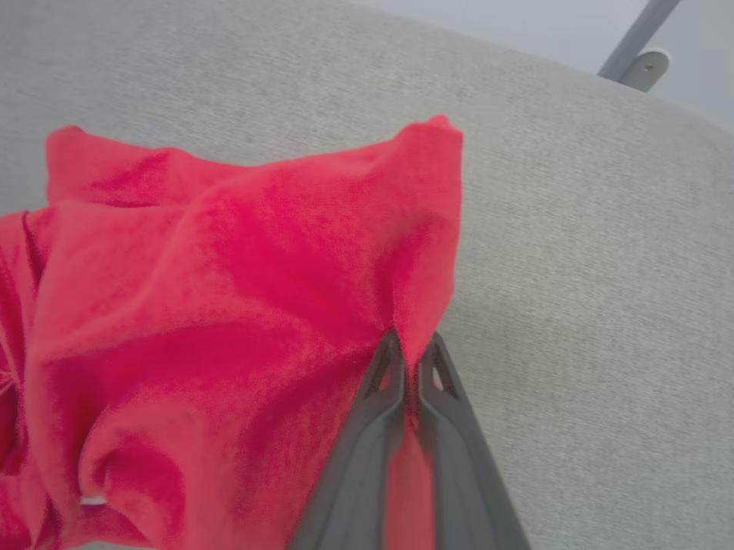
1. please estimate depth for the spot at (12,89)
Maybe 0.232 m.
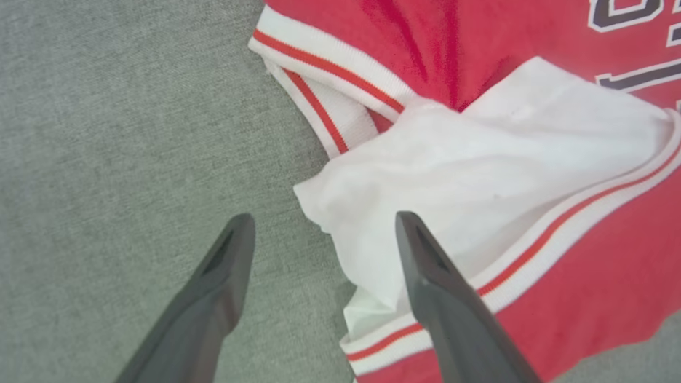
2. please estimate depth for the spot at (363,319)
Maybe 0.145 m.
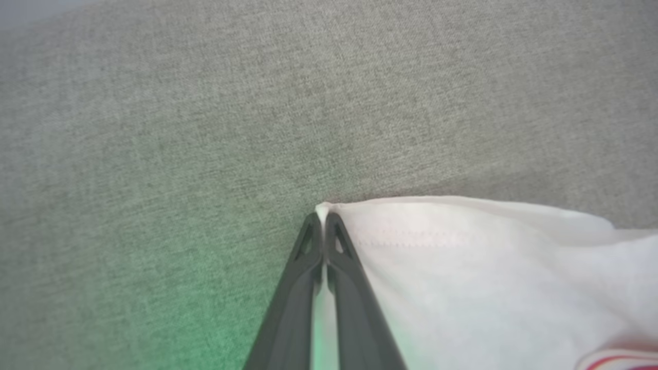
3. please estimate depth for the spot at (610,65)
Maybe 0.114 m.
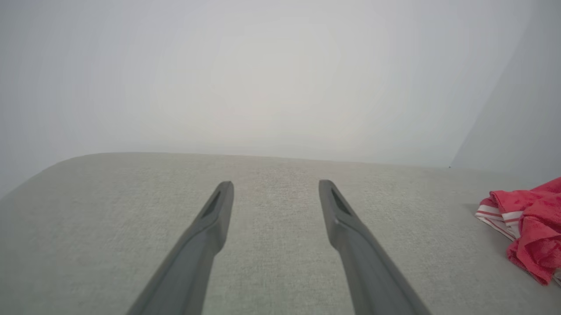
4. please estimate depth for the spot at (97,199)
Maybe 0.269 m.
